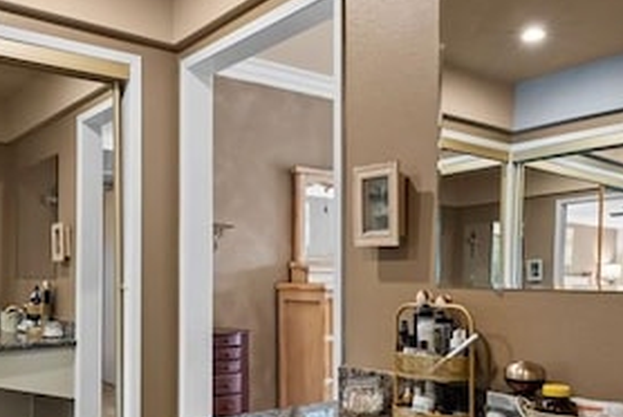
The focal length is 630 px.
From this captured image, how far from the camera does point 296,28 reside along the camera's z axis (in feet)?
8.45

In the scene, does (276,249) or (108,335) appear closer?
(108,335)

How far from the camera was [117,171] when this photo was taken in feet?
9.48

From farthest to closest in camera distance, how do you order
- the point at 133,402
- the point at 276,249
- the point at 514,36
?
the point at 276,249 > the point at 133,402 > the point at 514,36

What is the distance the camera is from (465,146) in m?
1.81

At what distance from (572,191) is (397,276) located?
58 centimetres

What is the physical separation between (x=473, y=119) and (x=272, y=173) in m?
2.97

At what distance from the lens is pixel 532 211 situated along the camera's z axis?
1.67 m

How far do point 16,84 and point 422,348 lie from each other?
207cm

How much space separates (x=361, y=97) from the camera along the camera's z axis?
2.12 m

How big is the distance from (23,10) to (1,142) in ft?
1.86

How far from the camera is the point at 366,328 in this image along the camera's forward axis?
6.67 feet

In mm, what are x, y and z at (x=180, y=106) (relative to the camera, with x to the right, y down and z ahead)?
(-613, -457, 2992)

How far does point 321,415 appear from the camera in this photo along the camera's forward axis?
181cm

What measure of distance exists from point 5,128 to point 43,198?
0.33 meters

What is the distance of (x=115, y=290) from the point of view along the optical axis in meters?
2.84

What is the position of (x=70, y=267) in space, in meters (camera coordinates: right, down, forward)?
(-1.11, 0.28, 2.86)

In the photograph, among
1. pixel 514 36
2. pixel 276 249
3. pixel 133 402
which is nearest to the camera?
pixel 514 36

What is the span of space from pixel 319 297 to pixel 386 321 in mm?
2574

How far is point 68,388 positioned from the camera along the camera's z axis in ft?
9.32

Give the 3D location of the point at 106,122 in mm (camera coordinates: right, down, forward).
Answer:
(-946, -382, 2940)

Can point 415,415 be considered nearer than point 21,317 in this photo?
Yes

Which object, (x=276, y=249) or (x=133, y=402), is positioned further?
(x=276, y=249)
